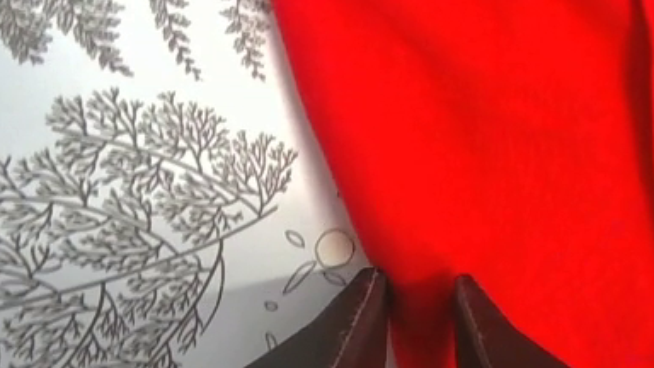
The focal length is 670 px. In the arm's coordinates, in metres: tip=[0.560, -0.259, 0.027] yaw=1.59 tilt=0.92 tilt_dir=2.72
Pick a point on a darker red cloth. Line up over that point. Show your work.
Darker red cloth: pixel (617, 45)
Where the gripper would land: (414, 284)
Error right in the image ≈ 0.056 m
Error up in the image ≈ 0.057 m
Image right, in the arm's axes = (cos(yaw), sin(yaw)) = (cos(1.59), sin(1.59)) = (-0.019, 1.000)
Image up, in the arm's axes = (-sin(yaw), cos(yaw)) = (-1.000, -0.019)
Move = error right × image right + error up × image up = 0.056 × (-0.019, 1.000) + 0.057 × (-1.000, -0.019) = (-0.058, 0.055) m
Target = tip + move = (0.560, -0.259) + (-0.058, 0.055) = (0.502, -0.204) m
Distance to move = √((-0.058)² + 0.055²) = 0.080 m
Lined up to begin with (within 0.02 m)? 0.080 ≥ 0.02, so no
